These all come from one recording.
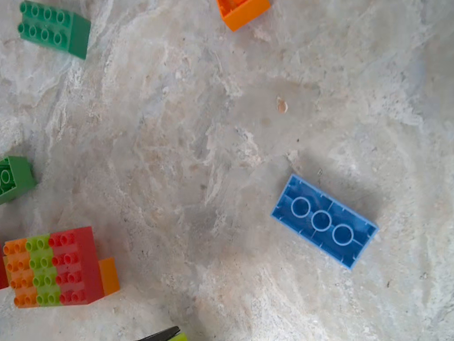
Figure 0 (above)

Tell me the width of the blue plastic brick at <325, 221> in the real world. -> 0.032 m.
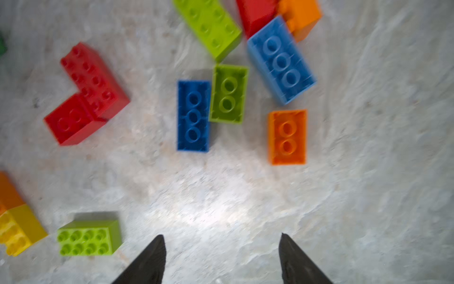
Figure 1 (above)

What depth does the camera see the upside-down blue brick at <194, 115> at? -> 0.160 m.
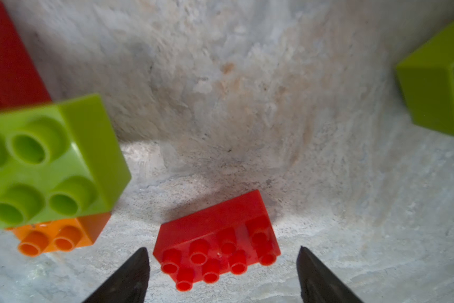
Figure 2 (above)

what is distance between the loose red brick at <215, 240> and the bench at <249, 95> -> 0.069 m.
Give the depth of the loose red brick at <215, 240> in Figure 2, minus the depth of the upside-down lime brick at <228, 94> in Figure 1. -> -0.062 m.
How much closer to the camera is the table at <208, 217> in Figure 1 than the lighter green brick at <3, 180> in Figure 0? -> 0.131 m.
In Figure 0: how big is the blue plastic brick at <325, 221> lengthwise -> 0.065 m.
